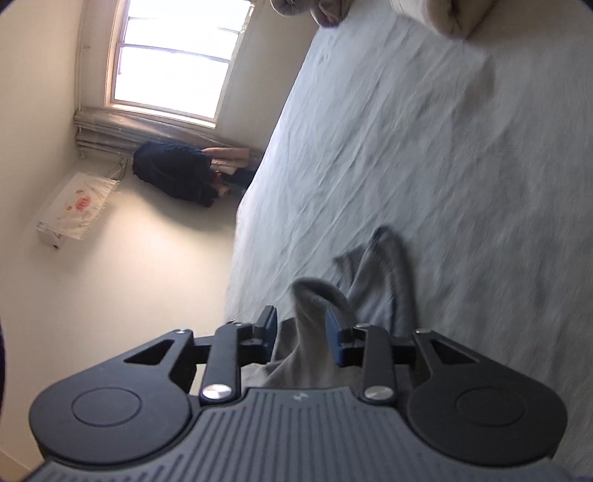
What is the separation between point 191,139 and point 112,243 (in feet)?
4.00

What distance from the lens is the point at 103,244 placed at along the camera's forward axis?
1.90 meters

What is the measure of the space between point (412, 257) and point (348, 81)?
1.314 feet

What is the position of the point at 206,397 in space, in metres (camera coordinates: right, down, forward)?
(-0.021, 0.035, 0.055)

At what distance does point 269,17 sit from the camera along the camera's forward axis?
1.62m

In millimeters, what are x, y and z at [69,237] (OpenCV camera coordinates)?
(-1961, -76, 1756)

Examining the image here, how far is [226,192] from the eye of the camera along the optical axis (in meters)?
2.57

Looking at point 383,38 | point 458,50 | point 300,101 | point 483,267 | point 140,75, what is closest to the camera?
point 483,267

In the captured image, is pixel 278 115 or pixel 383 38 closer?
pixel 383 38

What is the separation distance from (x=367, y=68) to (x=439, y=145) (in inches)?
10.54

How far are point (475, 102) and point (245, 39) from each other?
2.34m

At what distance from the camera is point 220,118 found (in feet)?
7.66

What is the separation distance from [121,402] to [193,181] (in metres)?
2.56

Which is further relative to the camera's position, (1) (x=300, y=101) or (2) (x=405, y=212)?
(1) (x=300, y=101)

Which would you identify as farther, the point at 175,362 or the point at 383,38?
the point at 383,38

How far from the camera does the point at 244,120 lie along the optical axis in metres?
2.35

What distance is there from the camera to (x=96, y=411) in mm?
41

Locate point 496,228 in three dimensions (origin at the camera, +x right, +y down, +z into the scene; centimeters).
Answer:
(11.5, -1.1, 13.1)

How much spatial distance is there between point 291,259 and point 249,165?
7.513 feet

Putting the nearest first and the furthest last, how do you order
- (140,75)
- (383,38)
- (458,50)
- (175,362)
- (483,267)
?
(175,362), (483,267), (458,50), (383,38), (140,75)

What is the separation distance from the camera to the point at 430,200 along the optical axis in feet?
0.64

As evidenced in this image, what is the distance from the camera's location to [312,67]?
0.87 m

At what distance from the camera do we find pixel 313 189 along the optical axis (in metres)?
0.50
